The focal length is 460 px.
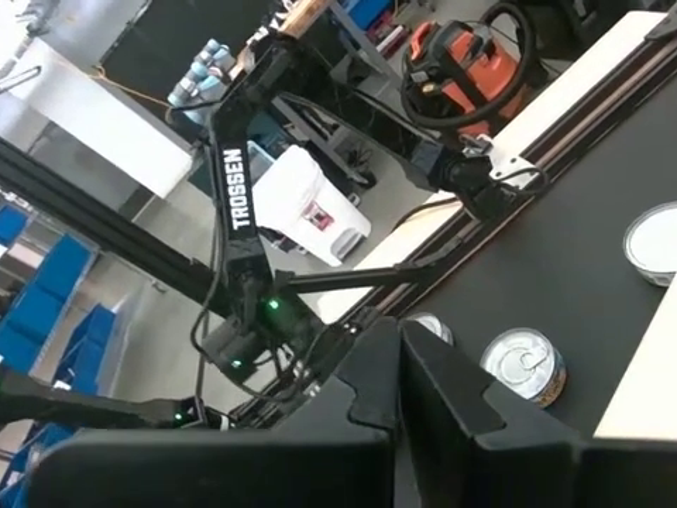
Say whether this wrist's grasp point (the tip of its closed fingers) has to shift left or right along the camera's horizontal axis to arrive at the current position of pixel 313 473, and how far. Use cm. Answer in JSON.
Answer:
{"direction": "left", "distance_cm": 1.7}

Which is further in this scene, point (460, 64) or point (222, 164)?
point (460, 64)

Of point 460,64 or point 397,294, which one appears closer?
point 397,294

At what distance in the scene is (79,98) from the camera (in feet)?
14.514

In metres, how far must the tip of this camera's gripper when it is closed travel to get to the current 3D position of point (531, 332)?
0.437

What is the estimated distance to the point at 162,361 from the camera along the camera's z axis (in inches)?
145.40

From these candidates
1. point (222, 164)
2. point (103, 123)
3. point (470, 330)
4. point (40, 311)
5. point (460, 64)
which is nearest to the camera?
point (222, 164)

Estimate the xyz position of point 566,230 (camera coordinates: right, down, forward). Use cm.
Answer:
(29.5, -3.0, 57.7)

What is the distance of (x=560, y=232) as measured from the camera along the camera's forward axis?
58.4cm

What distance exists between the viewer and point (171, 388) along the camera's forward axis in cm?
333.4

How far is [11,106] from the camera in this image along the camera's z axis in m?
4.364

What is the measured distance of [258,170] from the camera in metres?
2.686

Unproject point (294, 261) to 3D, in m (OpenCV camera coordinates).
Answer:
(-0.285, 0.051, 2.979)

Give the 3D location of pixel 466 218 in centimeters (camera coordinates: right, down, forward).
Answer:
(20.1, -5.6, 71.0)

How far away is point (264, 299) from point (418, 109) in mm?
1812

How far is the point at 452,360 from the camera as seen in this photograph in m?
0.080

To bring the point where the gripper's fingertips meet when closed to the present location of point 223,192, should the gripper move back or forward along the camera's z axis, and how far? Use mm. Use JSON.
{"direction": "forward", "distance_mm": 423}

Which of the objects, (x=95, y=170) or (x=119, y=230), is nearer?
(x=119, y=230)

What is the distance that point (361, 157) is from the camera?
10.050ft

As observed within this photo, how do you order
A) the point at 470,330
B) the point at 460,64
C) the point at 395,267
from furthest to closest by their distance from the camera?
the point at 460,64
the point at 395,267
the point at 470,330

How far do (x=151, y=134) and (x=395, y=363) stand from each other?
5.110 metres

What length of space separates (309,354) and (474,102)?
1836mm

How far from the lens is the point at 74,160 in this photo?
4.689m

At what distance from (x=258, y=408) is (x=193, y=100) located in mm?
2166

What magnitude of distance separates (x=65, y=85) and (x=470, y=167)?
485.9 centimetres

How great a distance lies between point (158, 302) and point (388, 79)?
3126 mm

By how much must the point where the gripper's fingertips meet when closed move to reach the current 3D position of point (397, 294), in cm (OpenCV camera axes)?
(7.9, 4.5, 61.7)
